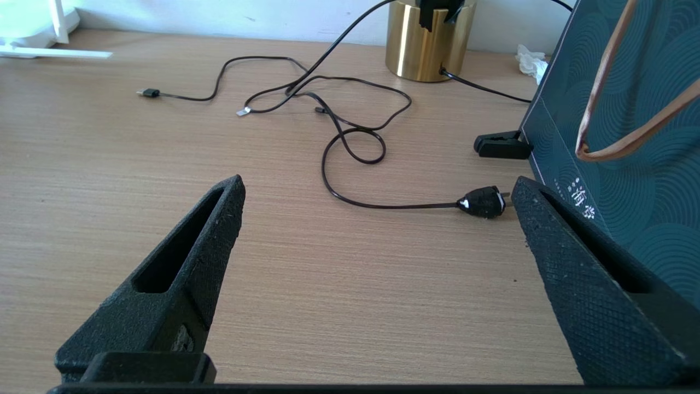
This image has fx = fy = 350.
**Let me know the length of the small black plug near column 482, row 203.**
About 4.5cm.

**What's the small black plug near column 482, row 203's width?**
About 2.8cm.

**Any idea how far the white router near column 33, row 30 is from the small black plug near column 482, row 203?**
About 67.1cm.

